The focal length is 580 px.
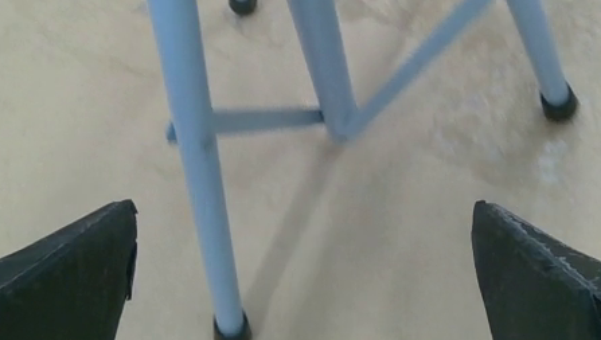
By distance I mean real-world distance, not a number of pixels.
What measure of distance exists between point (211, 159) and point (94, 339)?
8.3cm

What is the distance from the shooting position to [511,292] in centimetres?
11.8

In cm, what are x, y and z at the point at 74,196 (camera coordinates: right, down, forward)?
(-14.0, 1.6, 36.9)

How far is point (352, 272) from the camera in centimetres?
31.8

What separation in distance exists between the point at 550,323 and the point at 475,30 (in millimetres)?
300

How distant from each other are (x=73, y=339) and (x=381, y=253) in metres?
0.222

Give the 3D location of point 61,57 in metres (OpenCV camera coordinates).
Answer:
(-0.171, -0.081, 0.417)

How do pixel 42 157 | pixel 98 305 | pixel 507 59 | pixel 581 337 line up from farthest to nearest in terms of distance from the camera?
pixel 42 157
pixel 507 59
pixel 98 305
pixel 581 337

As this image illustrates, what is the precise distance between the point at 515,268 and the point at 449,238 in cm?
20.5

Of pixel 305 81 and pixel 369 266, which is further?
pixel 305 81

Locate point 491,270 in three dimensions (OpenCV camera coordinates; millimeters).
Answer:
(44, 23, 132)

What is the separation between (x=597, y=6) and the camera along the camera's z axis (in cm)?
35.5

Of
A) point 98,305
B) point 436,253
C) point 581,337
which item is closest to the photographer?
point 581,337

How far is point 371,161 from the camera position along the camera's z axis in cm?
34.2

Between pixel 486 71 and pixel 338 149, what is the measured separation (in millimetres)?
105

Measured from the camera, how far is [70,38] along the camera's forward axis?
42.3cm

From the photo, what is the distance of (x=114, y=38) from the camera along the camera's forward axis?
1.364ft

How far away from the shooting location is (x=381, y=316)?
30.7 centimetres

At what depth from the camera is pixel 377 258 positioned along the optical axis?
1.046 ft

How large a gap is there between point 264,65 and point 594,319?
0.322 meters

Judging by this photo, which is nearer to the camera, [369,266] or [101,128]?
[369,266]

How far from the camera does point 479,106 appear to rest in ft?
1.124

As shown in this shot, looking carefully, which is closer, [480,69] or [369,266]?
[369,266]
